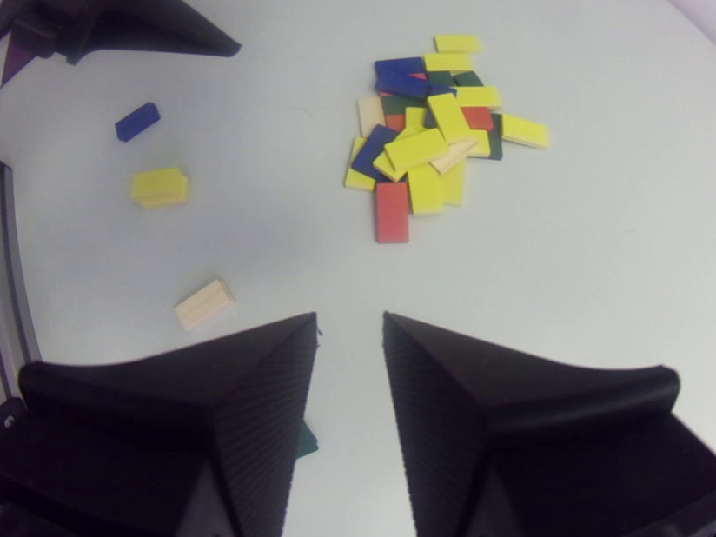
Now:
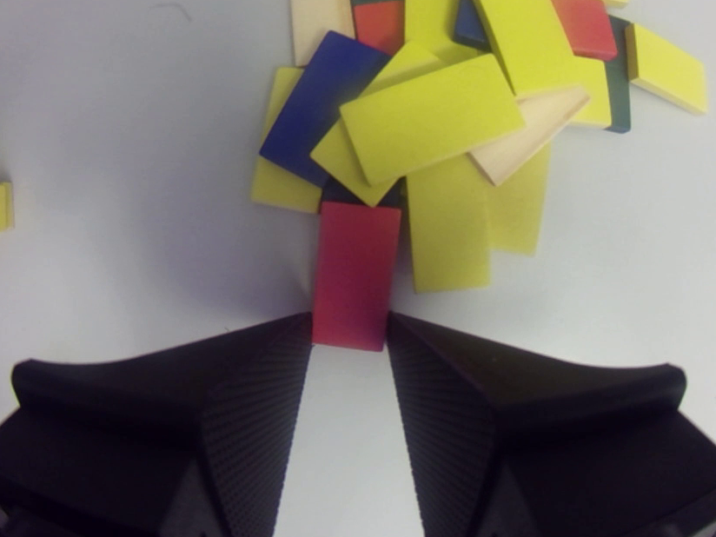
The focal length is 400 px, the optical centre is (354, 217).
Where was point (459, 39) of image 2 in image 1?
[425, 126]
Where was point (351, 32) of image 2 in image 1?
[385, 124]
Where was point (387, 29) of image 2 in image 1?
[399, 124]
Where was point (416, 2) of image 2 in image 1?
[409, 114]
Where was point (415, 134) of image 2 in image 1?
[410, 153]
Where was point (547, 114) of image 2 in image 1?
[459, 148]
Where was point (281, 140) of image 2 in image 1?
[359, 162]
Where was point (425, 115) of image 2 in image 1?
[413, 147]
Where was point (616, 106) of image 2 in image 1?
[493, 147]
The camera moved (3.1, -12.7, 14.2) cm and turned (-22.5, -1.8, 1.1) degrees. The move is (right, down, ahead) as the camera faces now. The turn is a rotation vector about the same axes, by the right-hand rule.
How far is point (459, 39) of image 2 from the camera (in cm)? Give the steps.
Match in image 1: (425, 126)
Lens distortion: too large to triangulate
Depth by eye ≈ 9.9 cm
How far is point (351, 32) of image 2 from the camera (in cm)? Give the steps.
Match in image 1: (385, 124)
Lens distortion: too large to triangulate
Depth by eye ≈ 11.3 cm
